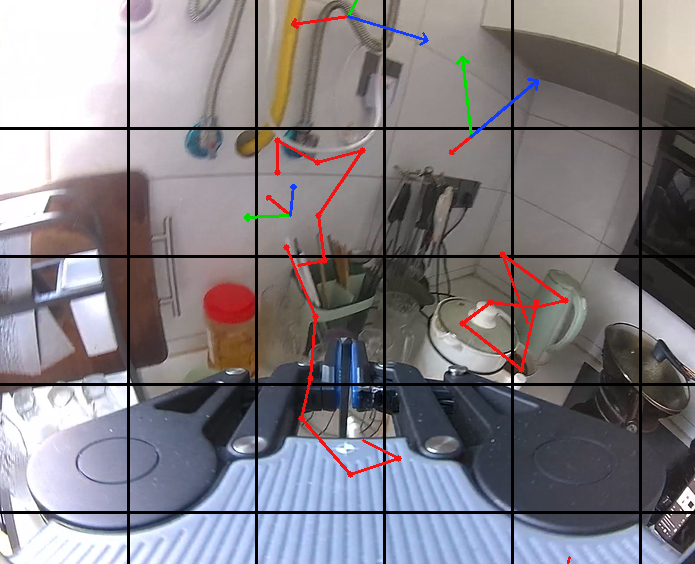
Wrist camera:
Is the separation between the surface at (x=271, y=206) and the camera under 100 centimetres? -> Yes
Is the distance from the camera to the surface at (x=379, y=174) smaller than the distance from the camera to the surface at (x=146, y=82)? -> No
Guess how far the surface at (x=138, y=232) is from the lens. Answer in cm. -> 38.8
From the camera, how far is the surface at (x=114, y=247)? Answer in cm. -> 36.6
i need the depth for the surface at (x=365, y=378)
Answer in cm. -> 10.0
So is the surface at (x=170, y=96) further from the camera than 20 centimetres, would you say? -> Yes
